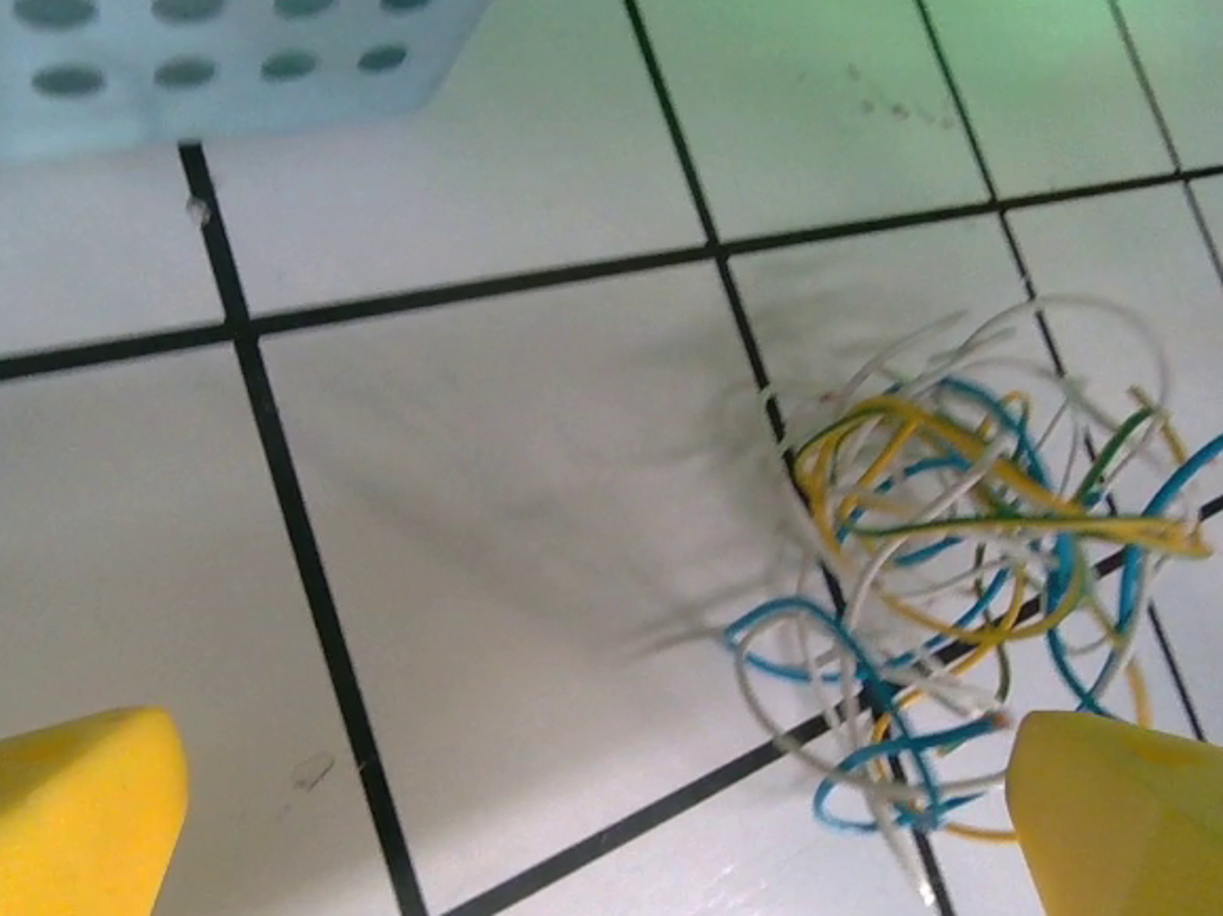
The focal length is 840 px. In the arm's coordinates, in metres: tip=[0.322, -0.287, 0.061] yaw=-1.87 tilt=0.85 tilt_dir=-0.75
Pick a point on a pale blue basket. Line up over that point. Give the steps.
Pale blue basket: pixel (51, 41)
Where the gripper would land: (456, 731)
Gap right in the image ~ -0.067 m
Gap up in the image ~ 0.082 m
Image right, in the arm's axes = (cos(yaw), sin(yaw)) = (cos(-1.87), sin(-1.87)) = (-0.295, -0.956)
Image up, in the arm's axes = (-sin(yaw), cos(yaw)) = (0.956, -0.295)
Move = gap right * image right + gap up * image up = -0.067 * (-0.295, -0.956) + 0.082 * (0.956, -0.295) = (0.098, 0.040) m
New position = tip + move = (0.322, -0.287) + (0.098, 0.040) = (0.420, -0.247) m
Length of the move = sqrt(0.098**2 + 0.040**2) = 0.106 m
Lined up before the move (within 0.02 m)? 0.106 >= 0.02, so no
